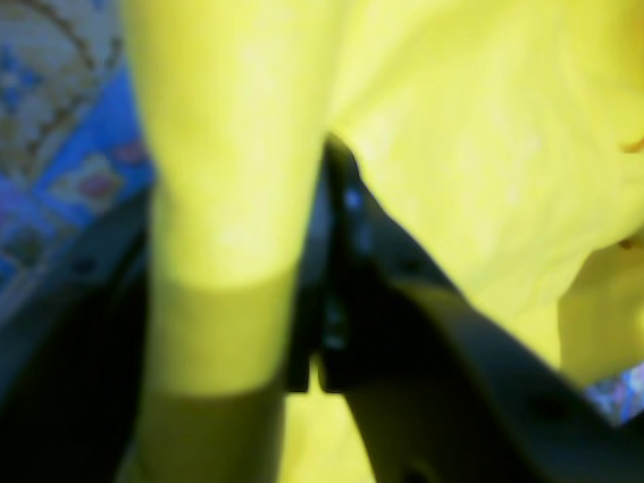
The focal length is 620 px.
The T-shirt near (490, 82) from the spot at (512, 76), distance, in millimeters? 10
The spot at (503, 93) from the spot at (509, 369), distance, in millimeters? 129
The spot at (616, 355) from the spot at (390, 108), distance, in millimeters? 150
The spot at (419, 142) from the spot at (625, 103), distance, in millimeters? 95
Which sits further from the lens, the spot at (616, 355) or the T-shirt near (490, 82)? spot at (616, 355)
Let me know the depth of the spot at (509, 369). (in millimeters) 71
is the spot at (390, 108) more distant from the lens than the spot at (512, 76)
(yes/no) No
